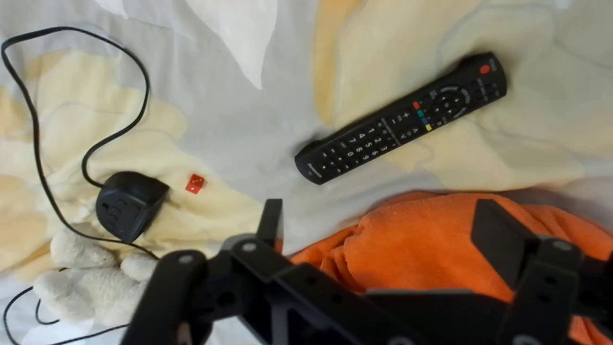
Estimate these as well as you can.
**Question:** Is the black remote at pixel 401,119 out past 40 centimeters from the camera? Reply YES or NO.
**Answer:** NO

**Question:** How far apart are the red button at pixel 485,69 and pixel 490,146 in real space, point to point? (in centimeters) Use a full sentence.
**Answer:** The distance from the red button at pixel 485,69 to pixel 490,146 is 8.2 centimeters.

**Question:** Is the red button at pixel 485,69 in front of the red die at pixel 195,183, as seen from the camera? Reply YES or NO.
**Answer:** YES

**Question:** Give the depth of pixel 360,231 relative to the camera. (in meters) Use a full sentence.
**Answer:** The camera sees pixel 360,231 at a depth of 0.370 meters.

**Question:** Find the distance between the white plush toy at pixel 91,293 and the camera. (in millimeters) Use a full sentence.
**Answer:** From where the picture was taken, the white plush toy at pixel 91,293 is about 475 millimeters away.

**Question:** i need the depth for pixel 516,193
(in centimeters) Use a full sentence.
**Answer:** Along the camera's viewing axis, pixel 516,193 is 37.5 centimeters out.

